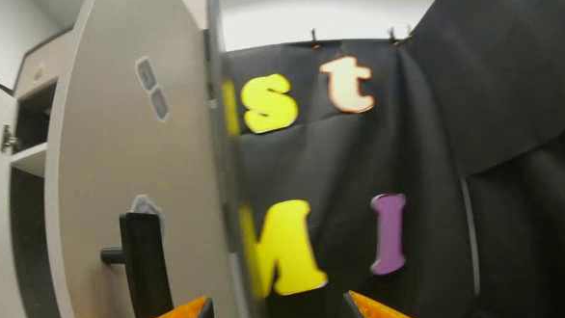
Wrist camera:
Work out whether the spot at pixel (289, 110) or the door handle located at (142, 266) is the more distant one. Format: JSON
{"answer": "spot at pixel (289, 110)"}
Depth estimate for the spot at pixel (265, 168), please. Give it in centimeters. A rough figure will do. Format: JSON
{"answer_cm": 95}
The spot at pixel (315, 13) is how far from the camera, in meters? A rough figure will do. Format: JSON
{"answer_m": 1.56}
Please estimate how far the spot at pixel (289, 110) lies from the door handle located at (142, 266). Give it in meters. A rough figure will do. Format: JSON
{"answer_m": 0.95}
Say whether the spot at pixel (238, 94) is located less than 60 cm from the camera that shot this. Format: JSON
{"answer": false}
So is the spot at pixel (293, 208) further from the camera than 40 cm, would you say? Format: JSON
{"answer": true}
